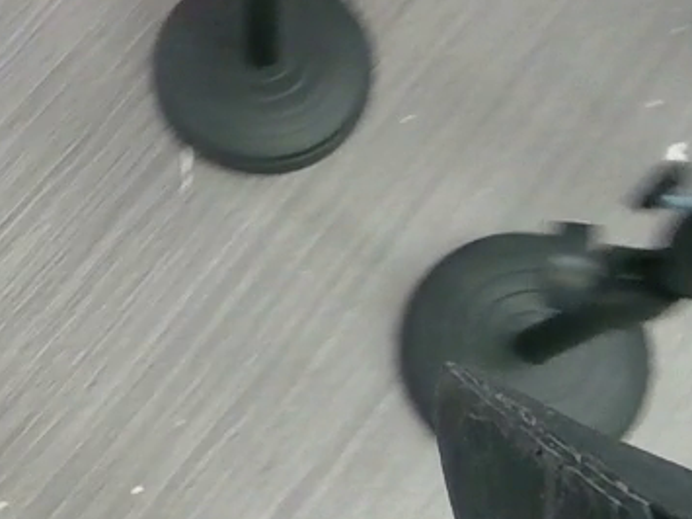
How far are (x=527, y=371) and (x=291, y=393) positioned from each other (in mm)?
107

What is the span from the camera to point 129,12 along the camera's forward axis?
0.440 metres

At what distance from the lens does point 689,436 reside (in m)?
0.413

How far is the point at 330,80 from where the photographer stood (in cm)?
42.4

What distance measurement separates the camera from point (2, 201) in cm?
40.7

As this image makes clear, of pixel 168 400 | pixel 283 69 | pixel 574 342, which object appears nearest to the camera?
pixel 574 342

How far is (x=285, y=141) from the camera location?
0.414 metres

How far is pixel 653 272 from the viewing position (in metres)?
0.252

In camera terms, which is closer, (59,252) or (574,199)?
(59,252)

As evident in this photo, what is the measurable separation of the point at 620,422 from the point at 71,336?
0.842ft

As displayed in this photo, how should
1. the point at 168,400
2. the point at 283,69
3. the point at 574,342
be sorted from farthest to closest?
the point at 283,69 > the point at 168,400 > the point at 574,342

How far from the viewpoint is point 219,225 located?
0.416 m

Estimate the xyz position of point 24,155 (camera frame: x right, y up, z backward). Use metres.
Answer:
(-0.166, 0.054, -0.415)

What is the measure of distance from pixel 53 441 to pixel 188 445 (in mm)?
64

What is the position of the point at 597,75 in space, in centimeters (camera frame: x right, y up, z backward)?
(12.4, 9.3, -45.6)

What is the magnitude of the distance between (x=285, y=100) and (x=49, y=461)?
208 millimetres

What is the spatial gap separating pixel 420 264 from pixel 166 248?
0.124 meters

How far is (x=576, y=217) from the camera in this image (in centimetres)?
43.4

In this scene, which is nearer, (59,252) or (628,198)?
(59,252)

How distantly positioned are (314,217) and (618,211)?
147 mm

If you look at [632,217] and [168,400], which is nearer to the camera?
[168,400]

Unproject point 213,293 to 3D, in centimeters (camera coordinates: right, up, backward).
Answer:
(-6.6, -1.7, -40.7)

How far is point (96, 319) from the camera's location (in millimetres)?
398
